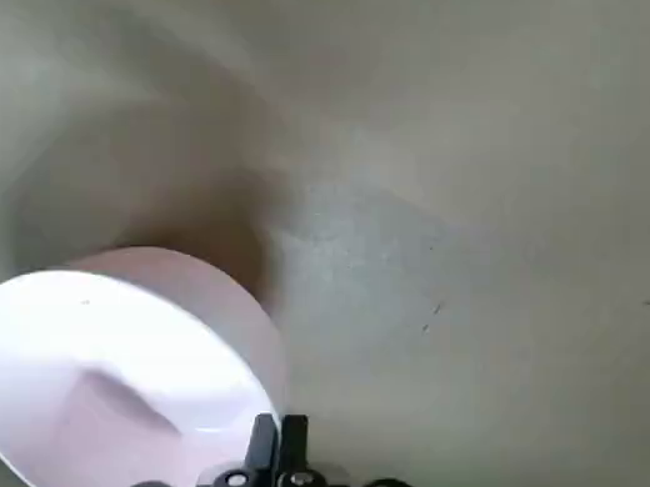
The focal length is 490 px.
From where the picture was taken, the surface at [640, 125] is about 7.1 in away.
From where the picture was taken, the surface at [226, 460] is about 7.9 in away.
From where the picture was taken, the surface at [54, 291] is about 6.6 in away.
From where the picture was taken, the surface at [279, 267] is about 8.0 in away.
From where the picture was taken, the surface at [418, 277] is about 8.3 in away.
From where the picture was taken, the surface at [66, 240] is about 7.4 in away.
